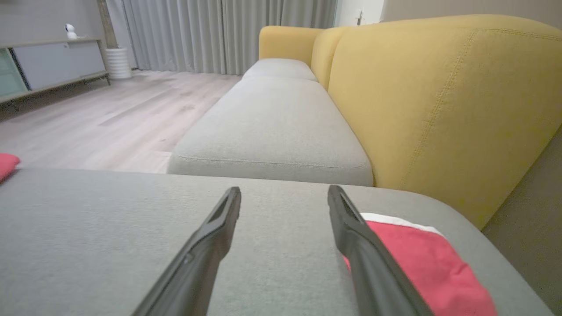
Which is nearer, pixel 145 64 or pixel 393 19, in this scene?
pixel 393 19

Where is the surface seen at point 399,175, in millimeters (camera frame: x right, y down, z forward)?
(289, 0, 523)

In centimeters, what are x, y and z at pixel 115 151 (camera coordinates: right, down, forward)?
(-94.8, -14.0, 121.9)

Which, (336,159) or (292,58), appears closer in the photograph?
(336,159)

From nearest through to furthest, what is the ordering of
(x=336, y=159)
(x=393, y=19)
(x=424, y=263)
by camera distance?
(x=424, y=263)
(x=336, y=159)
(x=393, y=19)

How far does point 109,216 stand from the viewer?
297 mm

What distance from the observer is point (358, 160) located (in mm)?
579

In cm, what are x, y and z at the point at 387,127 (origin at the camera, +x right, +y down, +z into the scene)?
(27.8, -12.8, 56.5)

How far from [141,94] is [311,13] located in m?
2.497

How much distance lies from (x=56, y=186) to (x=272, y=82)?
1084 millimetres

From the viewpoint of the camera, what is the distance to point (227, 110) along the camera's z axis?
0.772m

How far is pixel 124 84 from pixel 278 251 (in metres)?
3.229

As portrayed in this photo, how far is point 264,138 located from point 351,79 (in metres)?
0.553

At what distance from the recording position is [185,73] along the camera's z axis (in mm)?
3349

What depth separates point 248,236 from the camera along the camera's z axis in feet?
0.924

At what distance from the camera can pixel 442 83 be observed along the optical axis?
406mm

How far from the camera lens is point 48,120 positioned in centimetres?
154.7

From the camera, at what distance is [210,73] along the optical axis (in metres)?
3.450

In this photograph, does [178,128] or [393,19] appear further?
[178,128]

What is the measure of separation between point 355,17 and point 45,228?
8.215 feet

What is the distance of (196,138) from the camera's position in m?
0.600

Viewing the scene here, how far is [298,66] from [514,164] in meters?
1.828

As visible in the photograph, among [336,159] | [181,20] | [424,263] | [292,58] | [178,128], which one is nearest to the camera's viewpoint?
[424,263]
